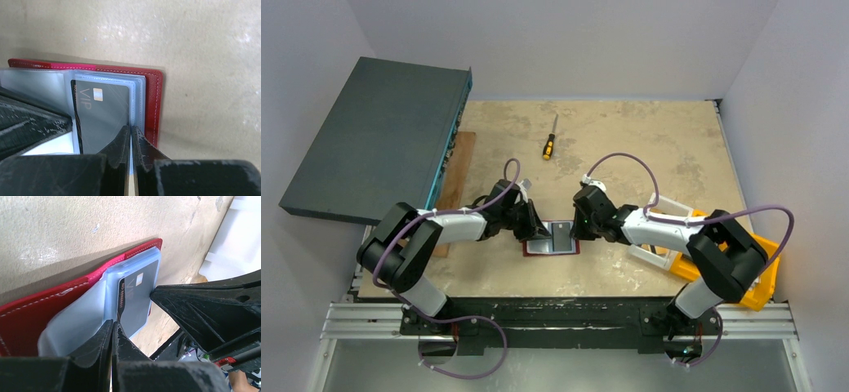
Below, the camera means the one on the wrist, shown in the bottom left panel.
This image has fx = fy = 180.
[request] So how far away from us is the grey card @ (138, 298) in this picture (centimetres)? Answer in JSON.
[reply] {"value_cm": 16.8}
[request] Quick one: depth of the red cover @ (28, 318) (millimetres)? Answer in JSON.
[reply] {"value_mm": 101}
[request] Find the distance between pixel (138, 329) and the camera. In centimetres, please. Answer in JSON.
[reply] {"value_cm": 19.7}
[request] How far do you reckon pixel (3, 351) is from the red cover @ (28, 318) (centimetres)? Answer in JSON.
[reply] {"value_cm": 2.3}
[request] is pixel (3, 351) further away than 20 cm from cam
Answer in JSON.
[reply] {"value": false}
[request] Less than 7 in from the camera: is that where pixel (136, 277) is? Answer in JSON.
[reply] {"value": true}
